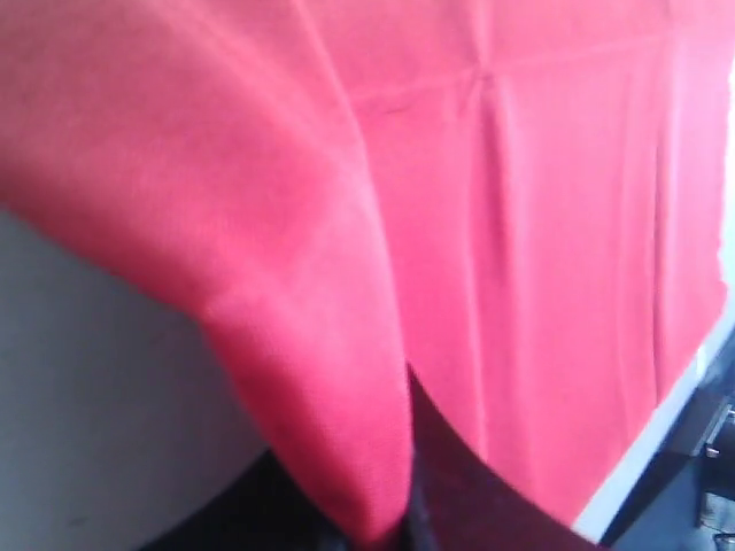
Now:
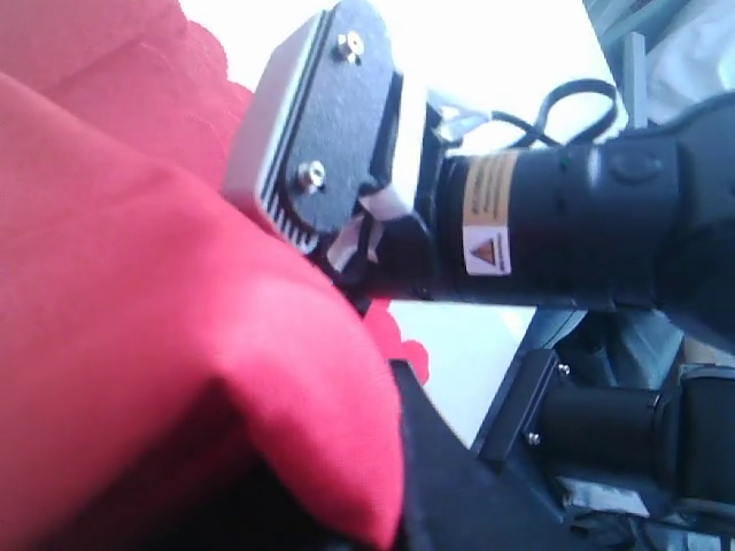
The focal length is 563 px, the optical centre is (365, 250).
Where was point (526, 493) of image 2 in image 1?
[685, 496]
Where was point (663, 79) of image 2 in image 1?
out of view
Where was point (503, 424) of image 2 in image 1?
[686, 433]
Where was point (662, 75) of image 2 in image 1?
out of view
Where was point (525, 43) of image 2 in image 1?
out of view
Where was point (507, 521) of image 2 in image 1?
on the gripper
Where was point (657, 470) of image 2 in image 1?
out of view
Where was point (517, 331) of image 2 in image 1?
[697, 370]
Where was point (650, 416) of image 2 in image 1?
out of view
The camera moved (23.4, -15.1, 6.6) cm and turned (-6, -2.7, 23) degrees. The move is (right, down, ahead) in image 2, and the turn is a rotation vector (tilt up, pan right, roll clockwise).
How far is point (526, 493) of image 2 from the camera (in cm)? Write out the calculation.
In image 1: (685, 496)
Lens distortion: small
With the camera's turn undone = (685, 496) rotated by (6, 2.7, -23) degrees = (771, 289)
Parallax in x = 771 - 526 = 245 px
Pixels from centre = 771 - 365 = 406 px
Depth = (focal length · move right - pixels from centre · move ahead) / parallax = (563 · 23.4 - 406 · 6.6) / 245 = (13174.2 - 2679.6) / 245 = 10494.6 / 245 = 42.8 cm
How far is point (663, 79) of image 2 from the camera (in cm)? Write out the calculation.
In image 1: out of view, so can't triangulate
Depth by eye ≈ 106.0 cm
